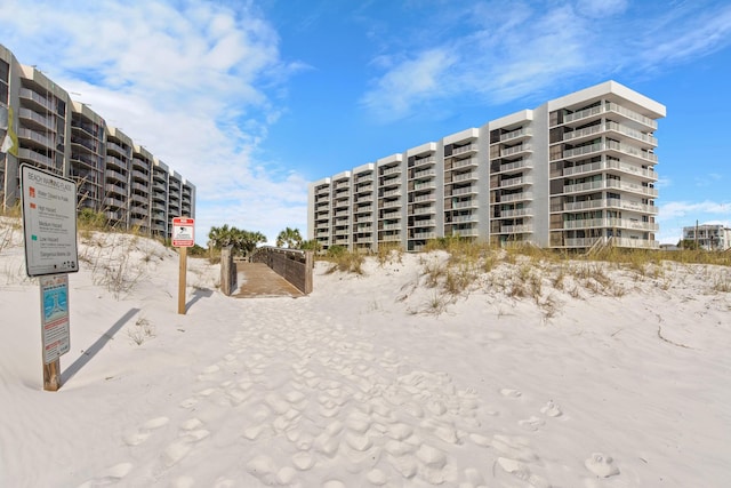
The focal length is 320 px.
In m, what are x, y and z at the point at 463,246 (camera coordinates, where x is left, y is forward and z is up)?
(-3.20, 10.45, -0.07)

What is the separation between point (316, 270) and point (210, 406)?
37.4ft

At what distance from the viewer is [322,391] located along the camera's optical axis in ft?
11.3

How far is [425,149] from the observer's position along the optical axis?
182ft

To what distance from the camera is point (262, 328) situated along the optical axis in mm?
6258

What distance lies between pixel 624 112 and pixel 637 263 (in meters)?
38.3

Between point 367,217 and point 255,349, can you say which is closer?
point 255,349

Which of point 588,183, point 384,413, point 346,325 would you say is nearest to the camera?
point 384,413

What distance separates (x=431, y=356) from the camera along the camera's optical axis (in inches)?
183

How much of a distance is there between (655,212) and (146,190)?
76.8 metres

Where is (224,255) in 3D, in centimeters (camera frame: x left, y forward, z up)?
(460, 1041, -37)

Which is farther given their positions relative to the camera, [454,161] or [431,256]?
[454,161]

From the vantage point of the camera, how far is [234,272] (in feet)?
43.8

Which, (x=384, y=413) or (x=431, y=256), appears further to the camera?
(x=431, y=256)

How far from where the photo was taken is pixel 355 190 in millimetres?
71500

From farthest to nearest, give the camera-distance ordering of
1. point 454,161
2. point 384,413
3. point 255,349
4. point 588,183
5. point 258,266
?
point 454,161 → point 588,183 → point 258,266 → point 255,349 → point 384,413

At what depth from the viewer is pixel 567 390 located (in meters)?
3.45

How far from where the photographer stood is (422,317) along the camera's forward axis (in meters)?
6.71

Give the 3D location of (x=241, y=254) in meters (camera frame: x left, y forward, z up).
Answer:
(19.33, 49.81, -1.60)

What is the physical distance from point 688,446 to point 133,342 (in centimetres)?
609

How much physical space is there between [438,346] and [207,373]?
10.8 ft

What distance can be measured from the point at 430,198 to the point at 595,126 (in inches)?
969

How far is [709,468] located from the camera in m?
2.24
